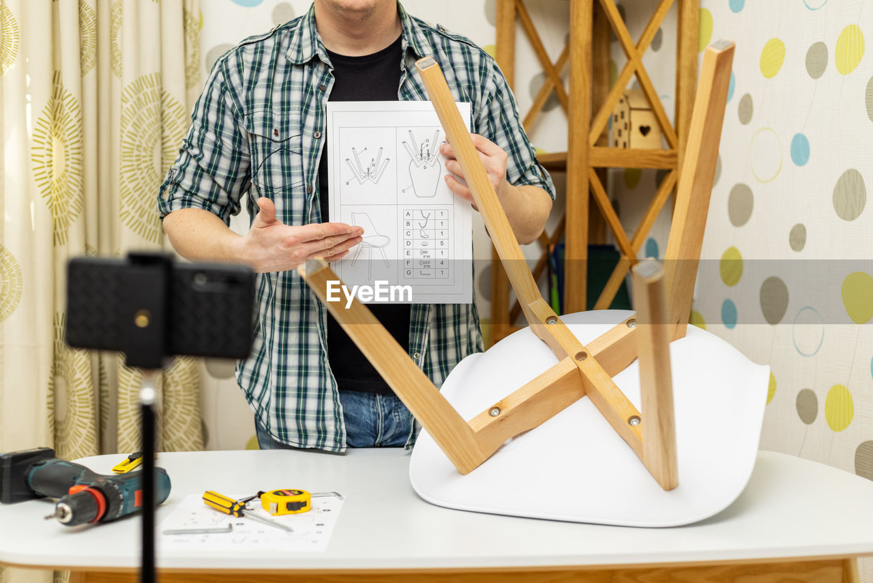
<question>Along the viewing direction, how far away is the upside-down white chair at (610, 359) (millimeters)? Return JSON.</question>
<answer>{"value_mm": 1286}</answer>
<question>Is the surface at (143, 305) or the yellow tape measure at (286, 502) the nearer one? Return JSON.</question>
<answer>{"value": "surface at (143, 305)"}</answer>
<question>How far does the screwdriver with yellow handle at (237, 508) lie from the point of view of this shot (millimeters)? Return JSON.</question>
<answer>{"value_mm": 1219}</answer>
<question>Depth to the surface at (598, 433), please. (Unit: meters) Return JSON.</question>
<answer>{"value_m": 1.221}</answer>
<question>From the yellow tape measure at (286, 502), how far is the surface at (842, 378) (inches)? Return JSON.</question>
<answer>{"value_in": 44.2}</answer>
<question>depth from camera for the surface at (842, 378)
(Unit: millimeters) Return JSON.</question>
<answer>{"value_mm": 1786}</answer>
